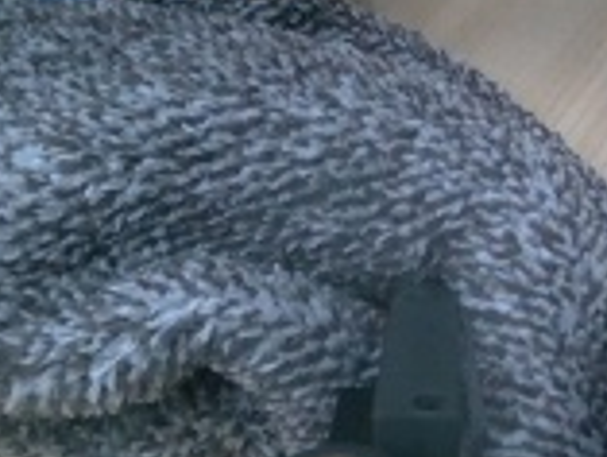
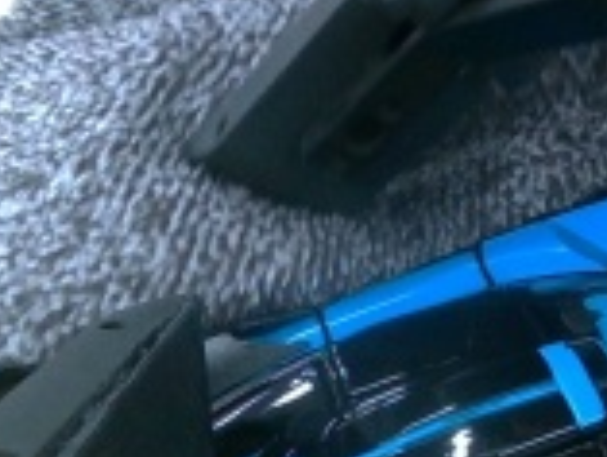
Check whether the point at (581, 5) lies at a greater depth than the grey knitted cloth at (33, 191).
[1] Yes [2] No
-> [2]
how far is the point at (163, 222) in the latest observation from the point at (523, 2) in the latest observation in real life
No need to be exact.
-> 2in
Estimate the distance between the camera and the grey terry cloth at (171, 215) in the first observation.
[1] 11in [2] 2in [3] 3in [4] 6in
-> [3]
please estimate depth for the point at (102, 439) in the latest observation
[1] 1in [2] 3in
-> [2]
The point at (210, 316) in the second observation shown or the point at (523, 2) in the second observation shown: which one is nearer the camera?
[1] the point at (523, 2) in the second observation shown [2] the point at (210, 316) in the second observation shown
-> [1]
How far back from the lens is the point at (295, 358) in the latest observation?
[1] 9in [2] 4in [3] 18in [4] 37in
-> [2]
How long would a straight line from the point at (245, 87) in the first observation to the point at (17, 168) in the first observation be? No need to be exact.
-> 1in
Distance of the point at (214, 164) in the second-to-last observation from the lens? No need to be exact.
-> 3in
